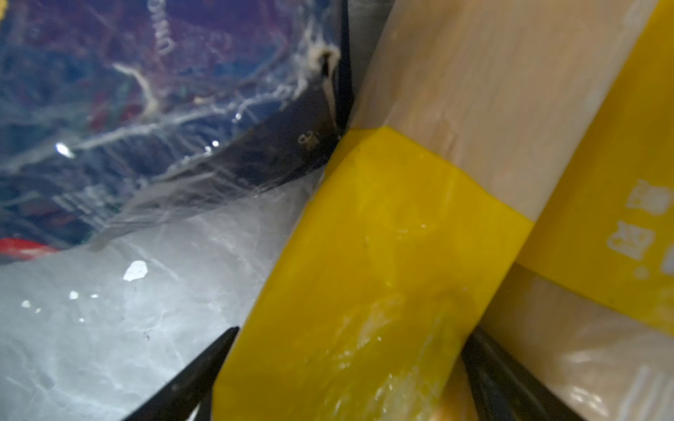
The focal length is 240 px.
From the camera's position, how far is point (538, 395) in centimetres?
6.1

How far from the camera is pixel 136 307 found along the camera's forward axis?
0.384ft

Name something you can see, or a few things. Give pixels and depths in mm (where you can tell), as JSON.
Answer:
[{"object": "wide dark blue Barilla box", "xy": [146, 127], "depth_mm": 50}, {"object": "yellow-banded clear spaghetti bag", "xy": [401, 218]}]

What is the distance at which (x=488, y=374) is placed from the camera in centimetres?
7.5

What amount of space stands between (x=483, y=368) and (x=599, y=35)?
0.098 m

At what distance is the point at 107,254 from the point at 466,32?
0.174 m

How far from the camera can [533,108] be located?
0.215ft

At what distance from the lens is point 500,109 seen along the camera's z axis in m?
0.064

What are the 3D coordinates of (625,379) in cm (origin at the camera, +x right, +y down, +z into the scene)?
(8.6, 5.2, 7.4)

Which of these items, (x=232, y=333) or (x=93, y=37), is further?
(x=232, y=333)

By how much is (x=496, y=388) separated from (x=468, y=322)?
2.2 centimetres

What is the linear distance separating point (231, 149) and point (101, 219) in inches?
1.63

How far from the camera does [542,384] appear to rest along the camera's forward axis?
0.066 meters

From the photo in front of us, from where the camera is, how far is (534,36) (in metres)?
0.063

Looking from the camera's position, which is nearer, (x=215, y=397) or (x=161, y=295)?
(x=215, y=397)

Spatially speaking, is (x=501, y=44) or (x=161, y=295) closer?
(x=501, y=44)

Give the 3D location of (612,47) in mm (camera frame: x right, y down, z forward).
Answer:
(72, -41, 65)

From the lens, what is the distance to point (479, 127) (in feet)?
0.210
